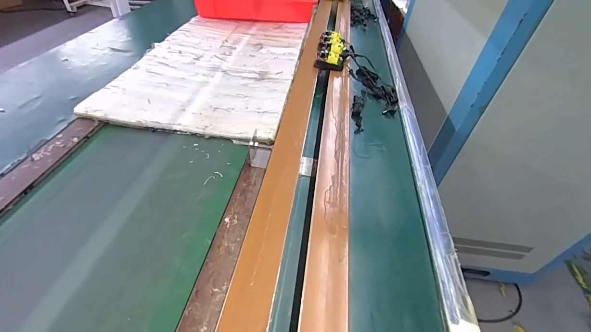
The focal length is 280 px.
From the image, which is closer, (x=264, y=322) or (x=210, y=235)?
(x=264, y=322)

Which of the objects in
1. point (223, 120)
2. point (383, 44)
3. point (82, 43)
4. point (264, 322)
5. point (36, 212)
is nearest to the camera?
point (264, 322)

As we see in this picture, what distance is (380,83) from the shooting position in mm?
776

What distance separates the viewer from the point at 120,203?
16.97 inches

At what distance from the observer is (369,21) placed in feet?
4.05

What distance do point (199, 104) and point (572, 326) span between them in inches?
64.54

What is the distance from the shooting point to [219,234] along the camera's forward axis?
0.40 meters

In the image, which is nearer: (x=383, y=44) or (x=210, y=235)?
(x=210, y=235)

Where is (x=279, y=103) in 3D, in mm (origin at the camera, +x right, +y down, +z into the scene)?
(-36, -141, 638)

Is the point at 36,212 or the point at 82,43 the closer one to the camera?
the point at 36,212

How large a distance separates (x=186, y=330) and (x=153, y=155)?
322 mm

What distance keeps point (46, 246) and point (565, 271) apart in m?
1.86

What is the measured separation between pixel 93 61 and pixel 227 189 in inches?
24.43

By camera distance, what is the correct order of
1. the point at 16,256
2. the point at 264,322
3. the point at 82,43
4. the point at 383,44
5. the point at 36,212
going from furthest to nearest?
1. the point at 383,44
2. the point at 82,43
3. the point at 36,212
4. the point at 16,256
5. the point at 264,322

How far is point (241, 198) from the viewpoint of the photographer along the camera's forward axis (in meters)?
0.45

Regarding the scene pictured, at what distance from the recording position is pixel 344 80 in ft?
2.22

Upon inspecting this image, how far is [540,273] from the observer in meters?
1.24

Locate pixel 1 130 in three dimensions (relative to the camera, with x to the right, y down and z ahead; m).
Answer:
(-0.551, -0.067, 0.530)

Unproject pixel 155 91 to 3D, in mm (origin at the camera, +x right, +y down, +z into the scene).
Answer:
(-316, -169, 638)

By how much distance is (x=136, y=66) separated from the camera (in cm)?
71.6

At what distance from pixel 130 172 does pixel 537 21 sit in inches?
31.19

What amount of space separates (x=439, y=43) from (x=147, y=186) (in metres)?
0.91

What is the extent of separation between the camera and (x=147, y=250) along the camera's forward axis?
1.237 ft
